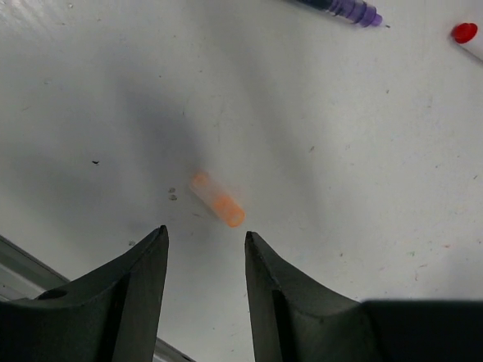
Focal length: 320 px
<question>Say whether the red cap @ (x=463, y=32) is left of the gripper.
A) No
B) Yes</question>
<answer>A</answer>
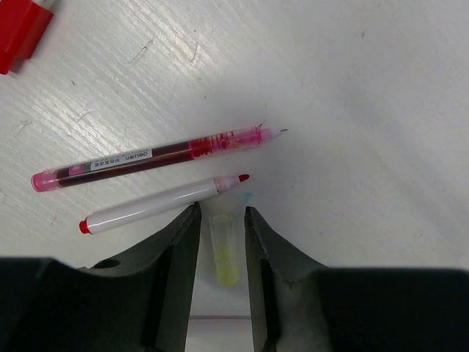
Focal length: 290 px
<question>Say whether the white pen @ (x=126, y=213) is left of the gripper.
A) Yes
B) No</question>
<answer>A</answer>
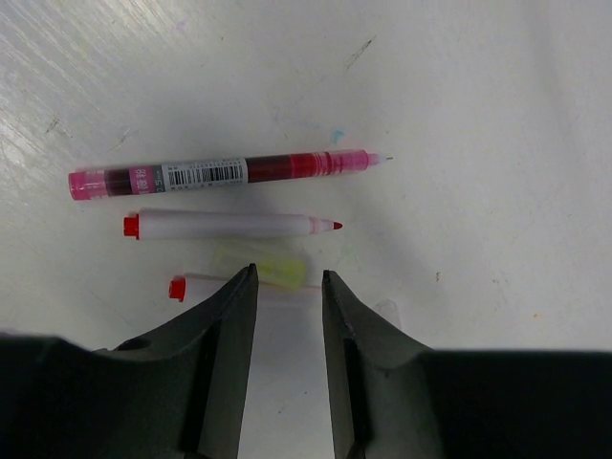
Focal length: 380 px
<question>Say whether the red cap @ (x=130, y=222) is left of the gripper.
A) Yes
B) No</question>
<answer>A</answer>
